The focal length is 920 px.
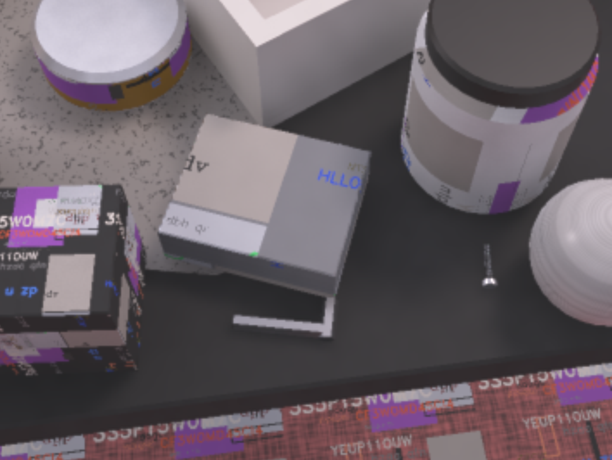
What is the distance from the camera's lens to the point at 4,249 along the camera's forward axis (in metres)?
0.39

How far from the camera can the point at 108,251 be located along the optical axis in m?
0.39

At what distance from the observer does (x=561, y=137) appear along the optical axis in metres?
0.42

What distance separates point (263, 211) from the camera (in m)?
0.45
